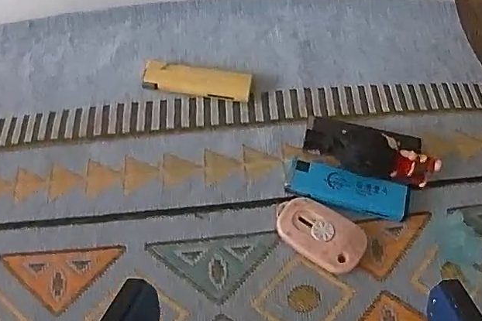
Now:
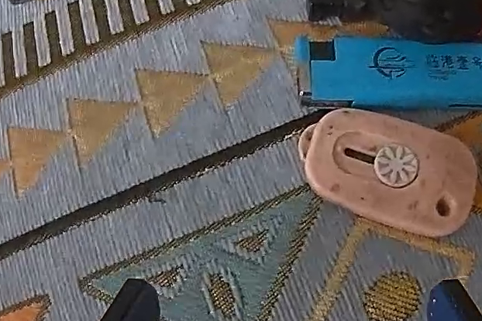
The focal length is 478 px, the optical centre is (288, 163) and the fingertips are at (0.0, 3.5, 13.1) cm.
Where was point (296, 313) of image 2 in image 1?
[252, 290]
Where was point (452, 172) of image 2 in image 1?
[352, 242]
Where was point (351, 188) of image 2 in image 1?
[297, 236]
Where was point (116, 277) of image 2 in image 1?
[168, 247]
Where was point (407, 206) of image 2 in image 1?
[322, 252]
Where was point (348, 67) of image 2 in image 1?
[313, 178]
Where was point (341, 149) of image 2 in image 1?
[297, 216]
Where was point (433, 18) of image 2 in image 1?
[360, 163]
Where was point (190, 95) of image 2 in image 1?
[230, 171]
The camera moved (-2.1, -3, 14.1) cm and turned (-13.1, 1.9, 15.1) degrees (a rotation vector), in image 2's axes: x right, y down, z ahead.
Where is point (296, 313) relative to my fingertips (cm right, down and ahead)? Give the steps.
Match in image 1: (252, 290)
Lens distortion: small
Corrected for the turn = (252, 290) rotated by (13.1, -1.9, -15.1) degrees = (257, 186)
Disparity in y = 186 - 313 = -127 px
Pixels from centre = 186 - 163 = 23 px
Depth = (focal length * move down - pixels from centre * move ahead) / disparity = (478 * (-3) - 23 * 14.1) / (-127) = (-1434 - 324.3) / (-127) = -1758.3 / (-127) = 13.8 cm
Right of the camera ~ 0.2 cm
Down from the camera ~ 4.5 cm
From the fingertips = (right, down, depth) - fingertips = (0.2, 4.5, 13.8) - (0.0, 3.5, 13.1) = (0.2, 1.0, 0.7) cm
If I closed now, would that point be between the fingertips? maybe
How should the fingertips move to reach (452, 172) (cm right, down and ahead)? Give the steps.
Match in image 1: (352, 242)
Lens distortion: small
Corrected for the turn = (352, 242) rotated by (13.1, -1.9, -15.1) degrees = (339, 116)
Disparity in x = 339 - 452 = -113 px
Pixels from centre = 339 - 288 = 51 px
Depth = (focal length * move right - pixels from centre * move ahead) / disparity = (478 * (-2.1) - 51 * 14.1) / (-113) = (-1003.8 - 719.1) / (-113) = -1722.9 / (-113) = 15.2 cm
Right of the camera ~ 5.5 cm
Down from the camera ~ 0.3 cm
From the fingertips = (right, down, depth) - fingertips = (5.5, 0.3, 15.2) - (0.0, 3.5, 13.1) = (5.5, -3.2, 2.1) cm
If I closed now, would that point be between the fingertips? no
